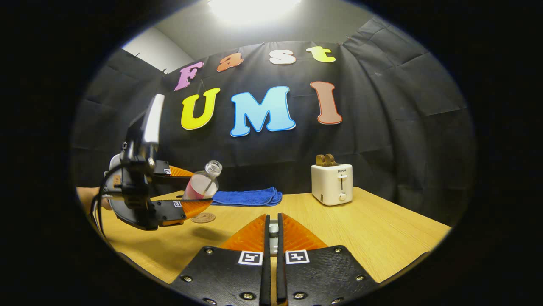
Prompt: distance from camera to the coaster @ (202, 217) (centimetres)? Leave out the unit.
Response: 39.1

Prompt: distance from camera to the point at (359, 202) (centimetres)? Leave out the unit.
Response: 41.0

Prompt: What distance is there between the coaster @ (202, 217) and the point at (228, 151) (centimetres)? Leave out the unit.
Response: 45.3

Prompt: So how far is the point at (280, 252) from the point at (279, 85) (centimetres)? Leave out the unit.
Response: 89.7

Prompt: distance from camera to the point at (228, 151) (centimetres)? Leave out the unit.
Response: 75.1

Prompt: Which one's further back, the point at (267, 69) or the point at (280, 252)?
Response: point at (267, 69)

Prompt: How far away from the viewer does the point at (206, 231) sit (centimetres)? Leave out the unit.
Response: 30.1

